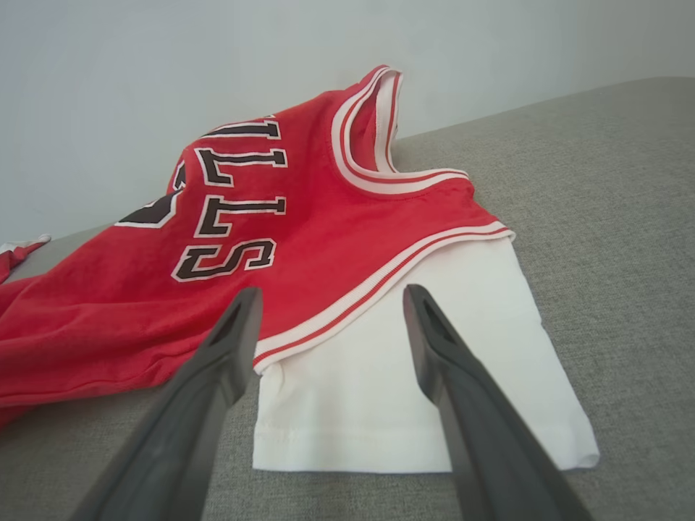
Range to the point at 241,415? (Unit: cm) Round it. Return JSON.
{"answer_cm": 17}

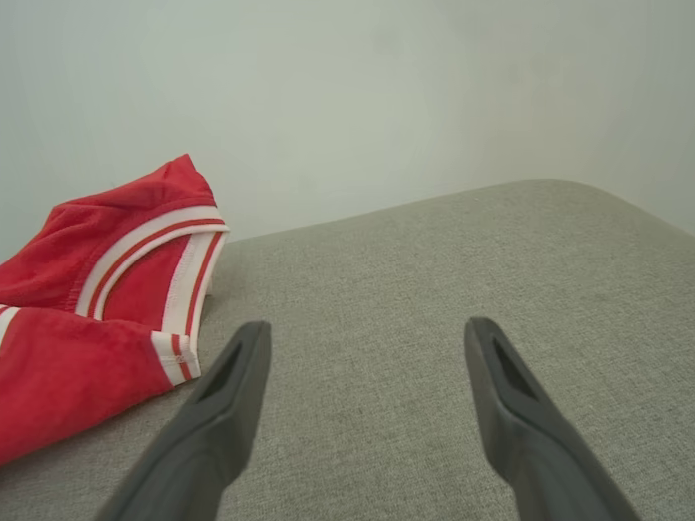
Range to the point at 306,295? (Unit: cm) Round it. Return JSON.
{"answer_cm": 32}

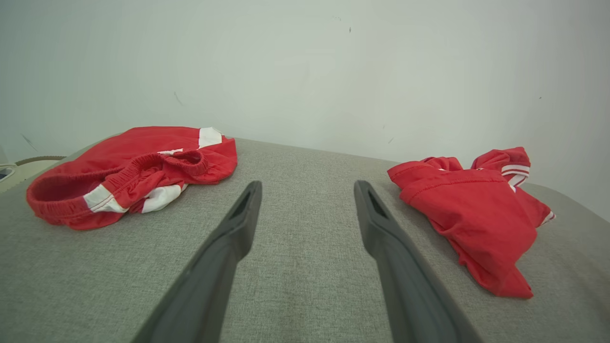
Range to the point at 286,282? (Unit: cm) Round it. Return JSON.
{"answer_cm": 19}

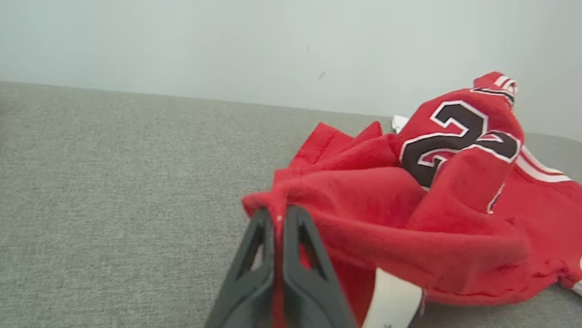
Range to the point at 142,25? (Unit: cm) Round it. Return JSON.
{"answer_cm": 51}

